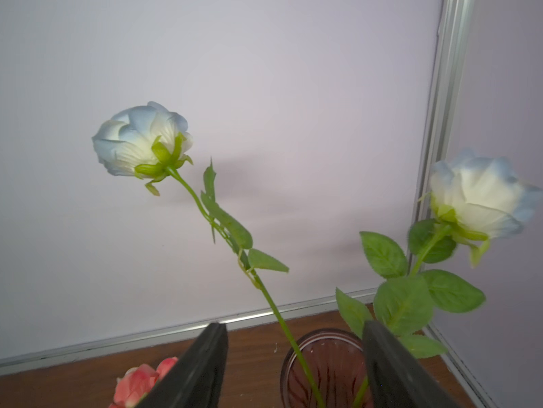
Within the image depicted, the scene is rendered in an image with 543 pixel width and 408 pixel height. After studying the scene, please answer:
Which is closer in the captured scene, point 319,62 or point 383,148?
point 319,62

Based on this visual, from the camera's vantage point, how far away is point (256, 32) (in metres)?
0.347

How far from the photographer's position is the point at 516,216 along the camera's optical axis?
0.166 metres

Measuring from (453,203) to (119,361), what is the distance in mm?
658

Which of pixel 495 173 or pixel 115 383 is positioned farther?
pixel 115 383

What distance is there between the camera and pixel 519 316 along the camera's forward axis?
319mm

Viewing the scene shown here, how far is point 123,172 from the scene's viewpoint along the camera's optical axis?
21.8cm

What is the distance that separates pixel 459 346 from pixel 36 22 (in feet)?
2.797

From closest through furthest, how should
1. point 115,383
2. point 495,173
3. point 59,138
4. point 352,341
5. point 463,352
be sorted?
point 495,173 < point 352,341 < point 59,138 < point 463,352 < point 115,383

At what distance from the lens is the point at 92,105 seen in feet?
1.175

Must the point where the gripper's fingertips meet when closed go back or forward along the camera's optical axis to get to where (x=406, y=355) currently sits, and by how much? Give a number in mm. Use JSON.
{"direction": "back", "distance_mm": 26}

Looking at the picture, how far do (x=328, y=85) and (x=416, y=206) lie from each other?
0.990 feet

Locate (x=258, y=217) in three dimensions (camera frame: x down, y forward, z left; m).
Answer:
(0.025, 0.449, 0.023)

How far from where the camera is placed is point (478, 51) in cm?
33.7

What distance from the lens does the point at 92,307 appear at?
49.0 centimetres

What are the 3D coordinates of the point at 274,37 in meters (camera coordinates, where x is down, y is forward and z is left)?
(-0.237, 0.350, -0.005)

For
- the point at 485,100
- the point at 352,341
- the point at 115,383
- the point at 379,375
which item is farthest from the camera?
the point at 115,383

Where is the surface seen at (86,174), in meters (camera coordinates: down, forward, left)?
(-0.045, 0.393, 0.307)

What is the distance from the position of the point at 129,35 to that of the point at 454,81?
512 millimetres

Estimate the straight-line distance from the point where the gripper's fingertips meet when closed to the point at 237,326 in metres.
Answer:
0.495

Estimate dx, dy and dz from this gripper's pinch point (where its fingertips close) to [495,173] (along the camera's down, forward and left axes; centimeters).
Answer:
(-7.2, 7.2, -16.7)

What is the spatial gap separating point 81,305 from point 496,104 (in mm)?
808

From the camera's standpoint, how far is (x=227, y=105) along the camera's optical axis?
377 millimetres

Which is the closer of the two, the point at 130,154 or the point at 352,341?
the point at 130,154

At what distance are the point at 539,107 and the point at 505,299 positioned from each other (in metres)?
0.262

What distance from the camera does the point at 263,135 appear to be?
398 mm

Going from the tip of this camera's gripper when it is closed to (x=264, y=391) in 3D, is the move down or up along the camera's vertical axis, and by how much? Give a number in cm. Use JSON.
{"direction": "down", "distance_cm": 26.2}
